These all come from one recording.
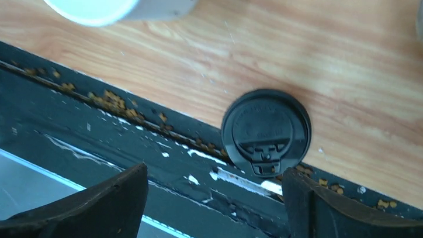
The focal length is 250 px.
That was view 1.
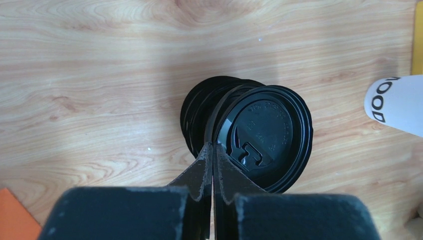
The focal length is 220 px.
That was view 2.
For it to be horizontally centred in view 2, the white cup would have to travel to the left.
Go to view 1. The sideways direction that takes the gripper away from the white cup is right.
